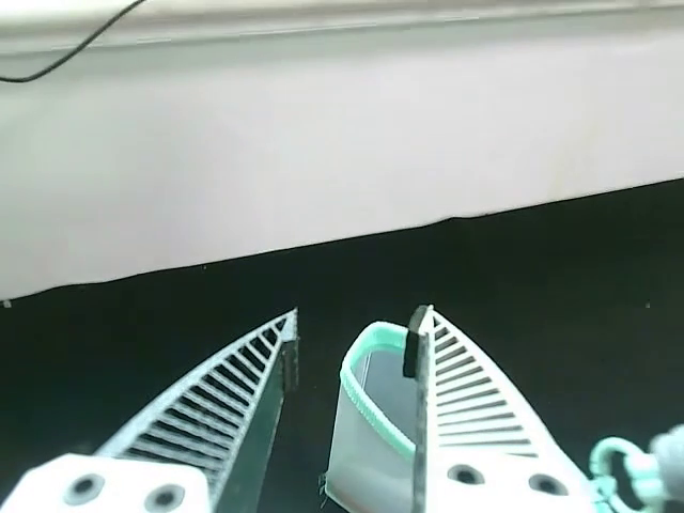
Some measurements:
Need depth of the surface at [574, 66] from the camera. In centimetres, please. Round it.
46 centimetres
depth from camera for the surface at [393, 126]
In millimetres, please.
448 millimetres
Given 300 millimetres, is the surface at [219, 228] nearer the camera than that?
Nope
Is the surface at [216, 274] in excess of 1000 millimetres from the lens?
Nope
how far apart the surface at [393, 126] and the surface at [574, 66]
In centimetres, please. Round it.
18 centimetres
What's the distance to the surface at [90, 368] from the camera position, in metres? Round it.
0.38 metres
